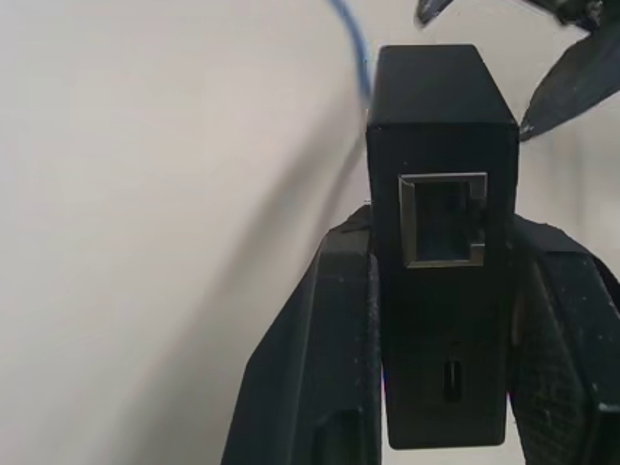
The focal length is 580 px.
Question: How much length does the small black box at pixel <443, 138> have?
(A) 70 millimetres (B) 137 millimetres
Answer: (A)

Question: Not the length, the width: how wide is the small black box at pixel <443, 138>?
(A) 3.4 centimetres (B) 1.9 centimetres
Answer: (B)

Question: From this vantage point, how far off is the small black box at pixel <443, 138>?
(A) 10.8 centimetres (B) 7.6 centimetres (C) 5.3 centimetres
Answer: (B)

